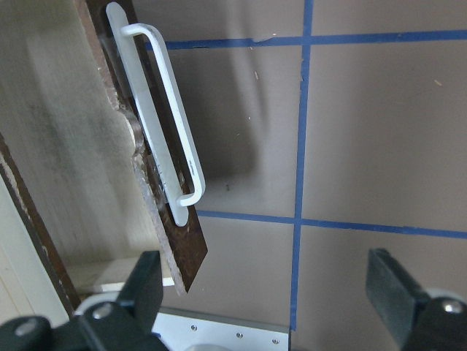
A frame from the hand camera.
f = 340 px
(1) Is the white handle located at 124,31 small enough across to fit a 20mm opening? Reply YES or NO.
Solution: NO
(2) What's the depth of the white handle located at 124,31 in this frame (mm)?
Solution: 270mm
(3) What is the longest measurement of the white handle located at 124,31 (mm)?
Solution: 158mm
